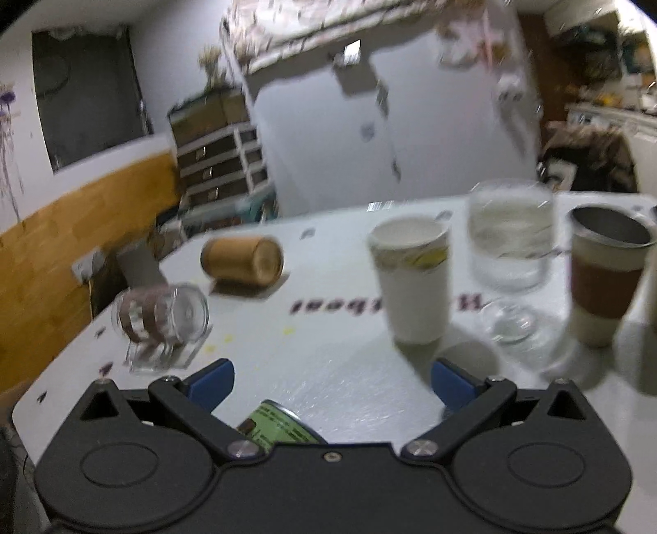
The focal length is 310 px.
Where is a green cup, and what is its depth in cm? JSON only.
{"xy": [279, 427], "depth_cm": 13.5}
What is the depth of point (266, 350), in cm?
30.9
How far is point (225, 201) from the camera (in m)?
1.15
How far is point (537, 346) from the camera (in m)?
0.22
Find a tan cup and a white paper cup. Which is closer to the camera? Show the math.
Tan cup: at (242, 261), depth ~ 40.4 cm
White paper cup: at (413, 283), depth ~ 21.9 cm
Comparison: 21.9 < 40.4
Closer: white paper cup
